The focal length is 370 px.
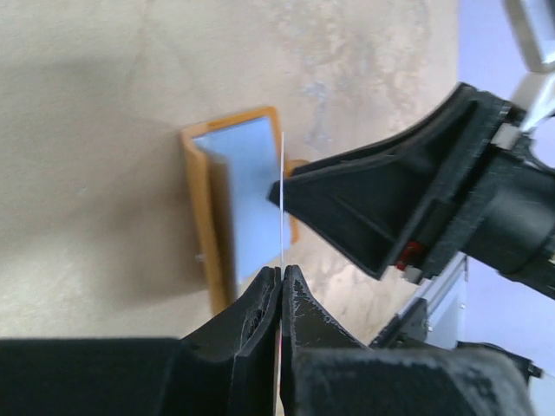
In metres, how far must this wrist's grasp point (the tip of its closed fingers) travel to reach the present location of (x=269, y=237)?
0.112

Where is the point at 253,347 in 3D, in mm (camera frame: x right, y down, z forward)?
(-4, 26, 70)

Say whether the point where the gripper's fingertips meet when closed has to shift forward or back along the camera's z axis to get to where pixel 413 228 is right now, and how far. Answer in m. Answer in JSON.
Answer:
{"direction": "forward", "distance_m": 0.031}

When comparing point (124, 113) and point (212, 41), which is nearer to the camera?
point (124, 113)

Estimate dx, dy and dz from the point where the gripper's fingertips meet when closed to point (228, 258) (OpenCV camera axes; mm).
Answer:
(-32, 4, 81)

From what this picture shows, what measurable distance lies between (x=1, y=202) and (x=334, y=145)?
0.775ft

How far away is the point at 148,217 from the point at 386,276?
309mm

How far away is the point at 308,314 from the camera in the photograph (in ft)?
0.301

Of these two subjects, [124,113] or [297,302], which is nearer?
[297,302]

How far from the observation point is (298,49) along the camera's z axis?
0.903ft

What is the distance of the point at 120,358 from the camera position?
3.3 centimetres

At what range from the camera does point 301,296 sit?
10.5cm

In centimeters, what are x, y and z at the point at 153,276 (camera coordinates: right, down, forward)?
(-6.8, 3.8, 21.0)

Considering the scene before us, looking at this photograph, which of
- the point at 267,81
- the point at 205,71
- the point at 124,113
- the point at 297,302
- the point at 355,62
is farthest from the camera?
the point at 355,62

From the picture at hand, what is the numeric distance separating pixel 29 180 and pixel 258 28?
0.162 m

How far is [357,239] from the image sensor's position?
203 millimetres

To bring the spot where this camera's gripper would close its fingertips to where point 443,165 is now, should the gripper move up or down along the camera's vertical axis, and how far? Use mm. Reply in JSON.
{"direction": "up", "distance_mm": 46}

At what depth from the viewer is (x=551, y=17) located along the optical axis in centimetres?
14.5

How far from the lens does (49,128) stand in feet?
0.546

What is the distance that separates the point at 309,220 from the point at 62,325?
0.133m

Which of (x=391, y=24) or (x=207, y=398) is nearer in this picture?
(x=207, y=398)

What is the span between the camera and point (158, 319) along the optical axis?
0.216 metres

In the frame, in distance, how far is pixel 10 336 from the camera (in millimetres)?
170

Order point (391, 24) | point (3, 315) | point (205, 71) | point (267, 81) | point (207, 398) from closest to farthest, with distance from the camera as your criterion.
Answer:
point (207, 398), point (3, 315), point (205, 71), point (267, 81), point (391, 24)

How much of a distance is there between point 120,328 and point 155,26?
0.157 meters

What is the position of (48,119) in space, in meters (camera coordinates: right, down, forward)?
(-0.098, -0.038, 0.166)

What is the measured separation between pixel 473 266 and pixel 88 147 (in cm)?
65.1
